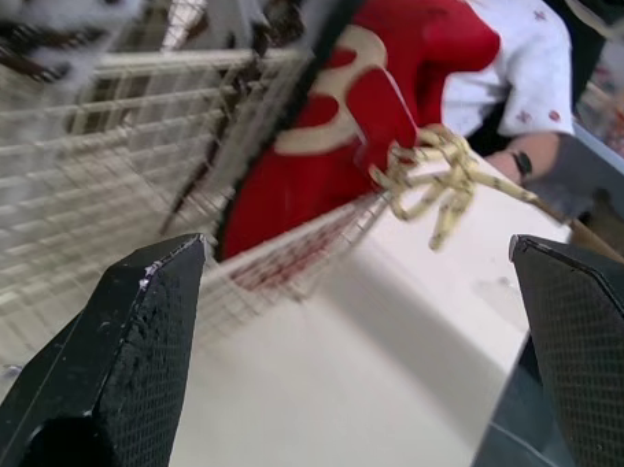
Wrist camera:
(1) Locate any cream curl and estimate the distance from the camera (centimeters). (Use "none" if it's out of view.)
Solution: (340, 89), 23 cm
